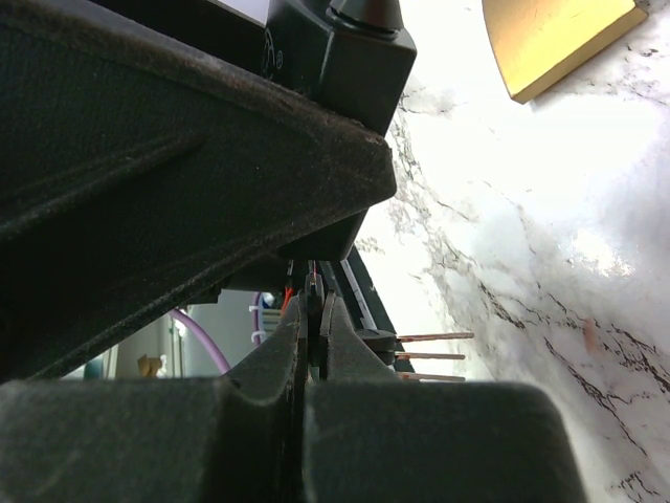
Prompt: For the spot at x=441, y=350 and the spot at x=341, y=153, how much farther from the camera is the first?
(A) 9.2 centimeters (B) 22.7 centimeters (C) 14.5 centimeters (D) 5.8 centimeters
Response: (C)

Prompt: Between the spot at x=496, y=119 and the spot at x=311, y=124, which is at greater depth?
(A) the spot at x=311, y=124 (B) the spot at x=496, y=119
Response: (B)

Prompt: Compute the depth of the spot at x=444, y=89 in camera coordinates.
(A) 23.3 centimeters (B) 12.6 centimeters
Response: (A)

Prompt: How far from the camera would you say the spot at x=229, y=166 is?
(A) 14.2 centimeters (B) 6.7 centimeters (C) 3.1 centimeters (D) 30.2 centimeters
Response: (B)

